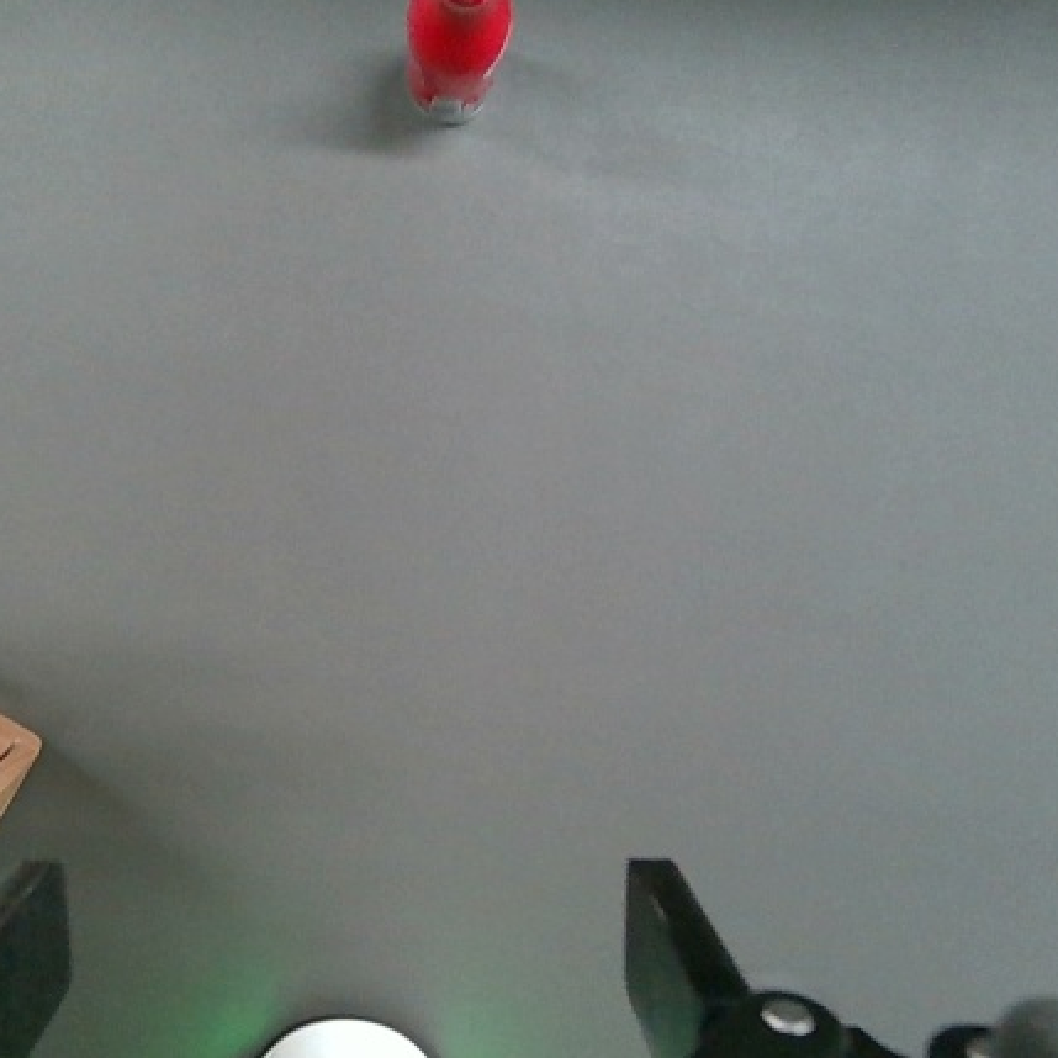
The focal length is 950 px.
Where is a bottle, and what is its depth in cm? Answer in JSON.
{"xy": [459, 13], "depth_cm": 42.2}
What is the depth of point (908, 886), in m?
0.668
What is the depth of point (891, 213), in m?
0.580
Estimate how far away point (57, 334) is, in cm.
59.8
